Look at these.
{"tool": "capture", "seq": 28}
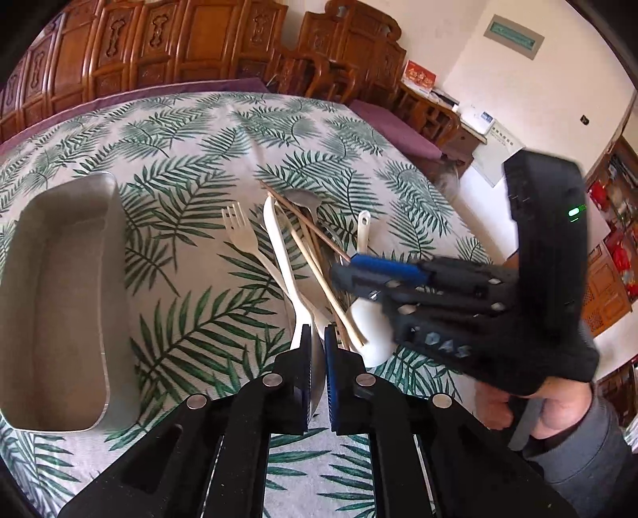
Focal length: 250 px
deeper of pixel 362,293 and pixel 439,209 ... pixel 439,209
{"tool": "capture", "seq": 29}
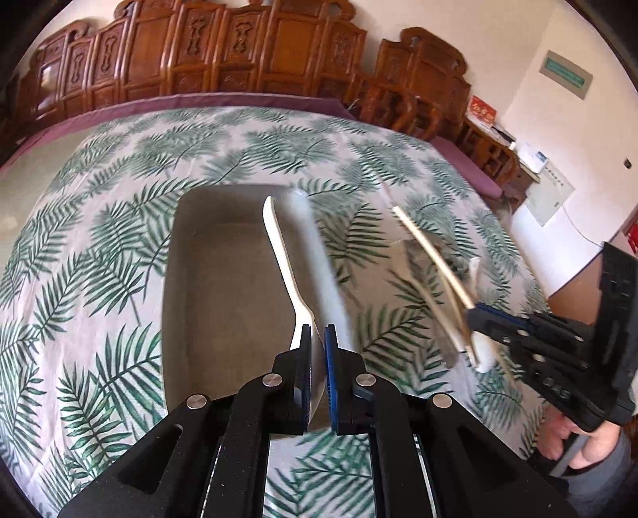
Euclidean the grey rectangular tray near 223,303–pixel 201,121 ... 40.9 cm
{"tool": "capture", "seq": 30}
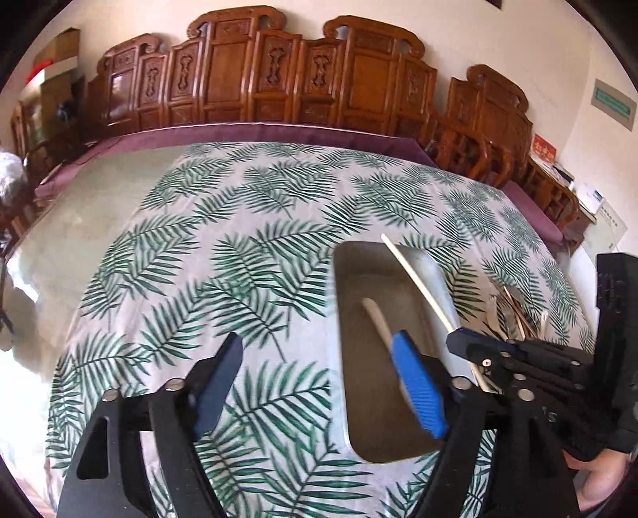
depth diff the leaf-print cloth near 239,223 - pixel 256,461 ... 17.8 cm
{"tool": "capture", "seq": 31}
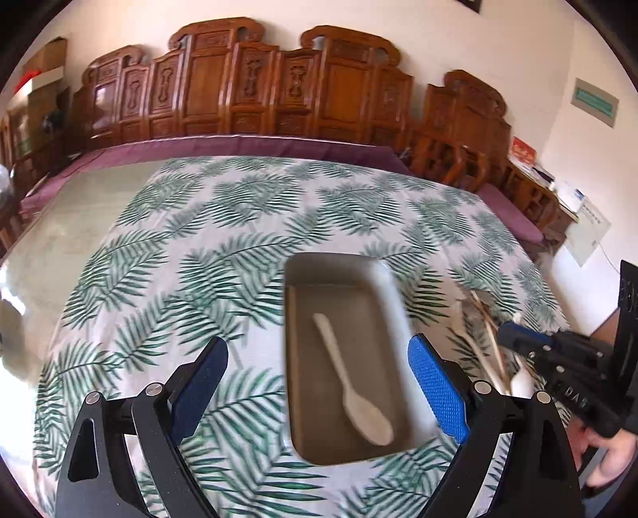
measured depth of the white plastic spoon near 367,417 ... 19.2 cm
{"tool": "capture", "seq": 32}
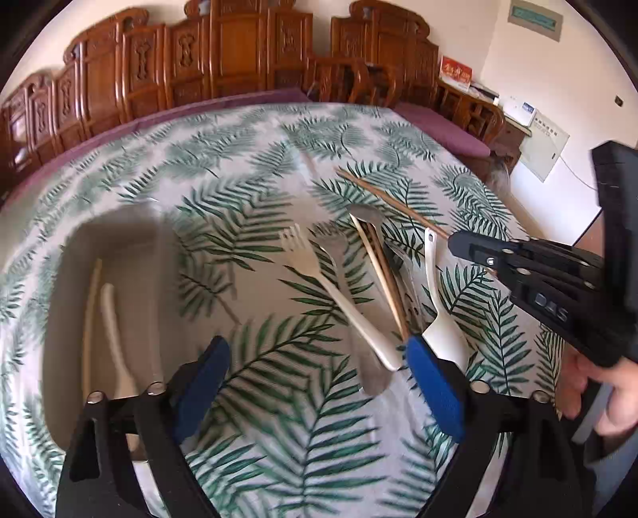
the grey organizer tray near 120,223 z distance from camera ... 17.8 cm
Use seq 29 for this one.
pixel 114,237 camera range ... 19.9 cm
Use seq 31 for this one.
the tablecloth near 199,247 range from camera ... 31.8 cm
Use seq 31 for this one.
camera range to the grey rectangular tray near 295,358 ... 23.2 cm
